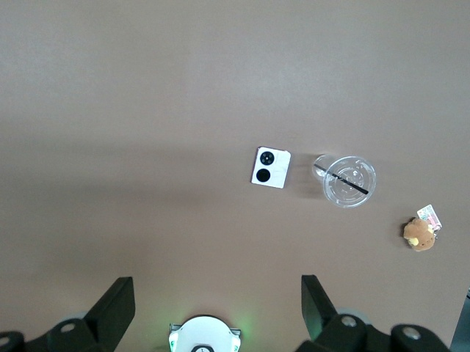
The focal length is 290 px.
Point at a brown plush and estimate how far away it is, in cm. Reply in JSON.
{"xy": [420, 233], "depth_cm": 66.7}
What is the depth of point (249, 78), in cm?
60.5
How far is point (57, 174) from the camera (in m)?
0.643
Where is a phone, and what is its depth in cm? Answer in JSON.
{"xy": [271, 166], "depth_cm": 64.3}
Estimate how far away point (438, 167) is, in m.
0.657
